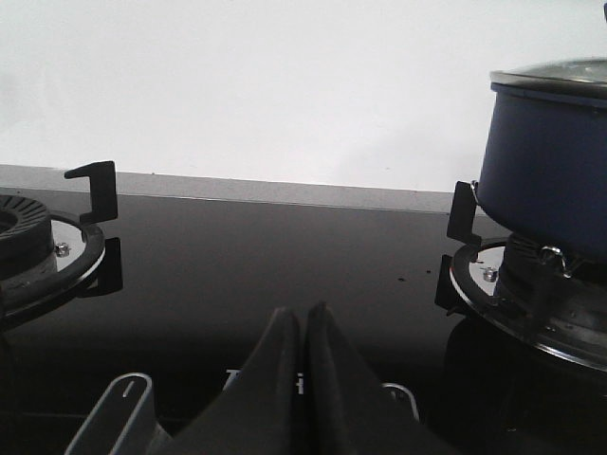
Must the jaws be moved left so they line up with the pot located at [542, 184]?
No
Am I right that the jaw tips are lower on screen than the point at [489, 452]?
No.
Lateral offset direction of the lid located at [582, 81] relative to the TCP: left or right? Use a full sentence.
To line up with the lid located at [582, 81], the gripper must shift right.
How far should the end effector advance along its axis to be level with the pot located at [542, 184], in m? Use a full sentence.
For the fingertips to be even with the pot located at [542, 184], the arm must advance 0.148 meters.
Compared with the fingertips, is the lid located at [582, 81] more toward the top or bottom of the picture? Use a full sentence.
The lid located at [582, 81] is closer to the top edge than the fingertips.
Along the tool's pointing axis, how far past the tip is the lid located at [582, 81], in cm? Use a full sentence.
In the gripper's forward direction, the gap from the tips to the lid located at [582, 81] measures 14.2 centimeters.
